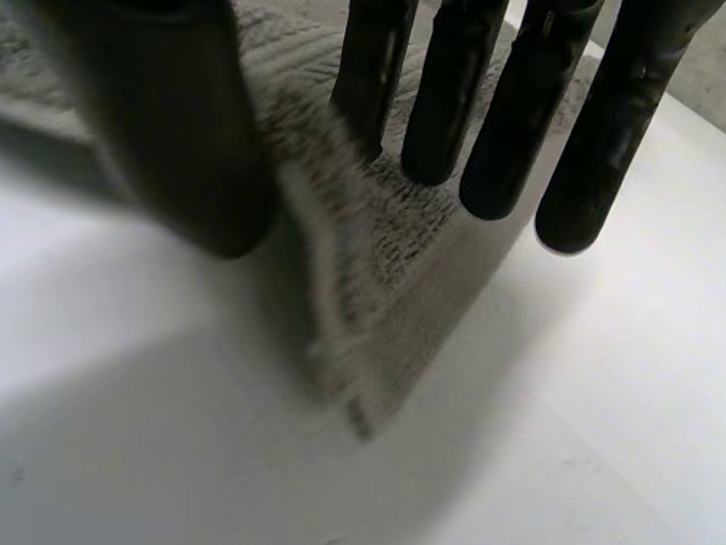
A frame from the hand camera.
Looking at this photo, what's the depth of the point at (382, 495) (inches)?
4.4 in
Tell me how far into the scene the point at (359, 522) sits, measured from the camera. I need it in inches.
4.1 in
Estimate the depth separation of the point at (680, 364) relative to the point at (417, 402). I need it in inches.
1.9 in
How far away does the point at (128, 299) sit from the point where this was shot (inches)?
4.4 in
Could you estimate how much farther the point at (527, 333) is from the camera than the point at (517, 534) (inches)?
1.7 in
